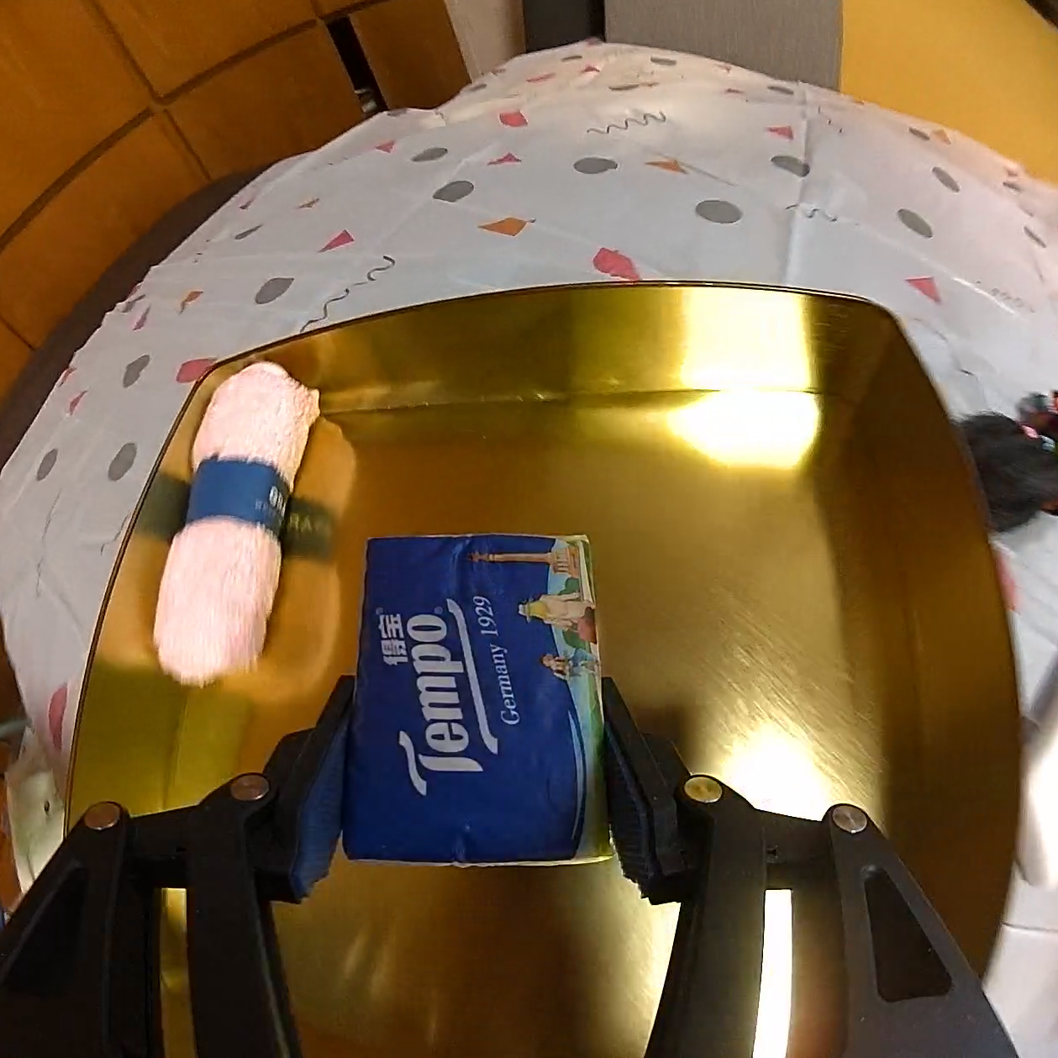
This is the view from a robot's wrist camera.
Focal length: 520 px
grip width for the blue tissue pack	48 millimeters
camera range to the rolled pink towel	165 millimeters
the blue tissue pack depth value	97 millimeters
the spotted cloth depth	246 millimeters
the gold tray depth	131 millimeters
